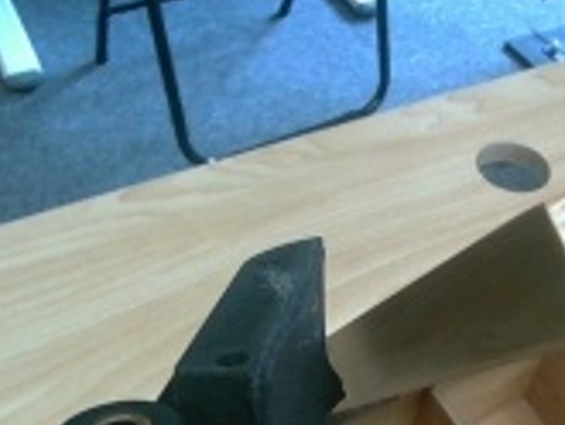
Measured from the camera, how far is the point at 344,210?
45.0 centimetres

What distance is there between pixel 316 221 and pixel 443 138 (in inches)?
4.61

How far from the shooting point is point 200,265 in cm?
42.0

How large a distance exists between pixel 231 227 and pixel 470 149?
0.17m

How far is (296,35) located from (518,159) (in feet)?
3.98

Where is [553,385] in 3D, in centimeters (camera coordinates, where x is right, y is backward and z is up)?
(12.4, -32.1, -7.9)

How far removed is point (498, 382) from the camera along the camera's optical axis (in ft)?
1.03

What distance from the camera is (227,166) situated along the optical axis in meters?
0.48

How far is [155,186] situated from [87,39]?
123.9 centimetres

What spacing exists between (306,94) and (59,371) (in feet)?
3.86

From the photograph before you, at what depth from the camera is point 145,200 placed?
0.46m

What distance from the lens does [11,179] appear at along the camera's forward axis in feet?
4.37

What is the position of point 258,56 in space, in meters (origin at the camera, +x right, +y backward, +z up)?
(-0.040, -1.588, 0.316)

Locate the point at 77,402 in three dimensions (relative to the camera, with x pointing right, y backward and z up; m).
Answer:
(-0.094, -0.362, -0.089)

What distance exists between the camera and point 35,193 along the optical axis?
131.0cm

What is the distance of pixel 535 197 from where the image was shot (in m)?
0.46

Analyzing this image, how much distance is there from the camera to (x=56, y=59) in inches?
61.74

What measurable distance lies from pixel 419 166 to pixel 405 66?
3.762ft
